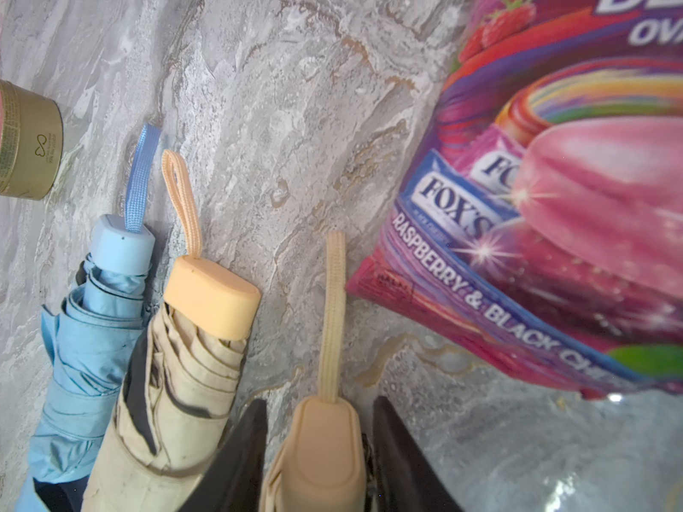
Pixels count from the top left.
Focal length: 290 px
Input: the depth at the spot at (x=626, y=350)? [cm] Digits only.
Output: 7.1
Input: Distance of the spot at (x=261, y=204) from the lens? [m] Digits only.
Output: 0.156
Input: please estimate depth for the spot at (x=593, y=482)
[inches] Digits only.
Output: 4.0
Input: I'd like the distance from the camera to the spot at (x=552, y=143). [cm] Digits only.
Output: 7.6
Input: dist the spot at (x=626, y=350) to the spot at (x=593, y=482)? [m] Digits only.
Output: 0.060
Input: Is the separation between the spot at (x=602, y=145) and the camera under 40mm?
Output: nope
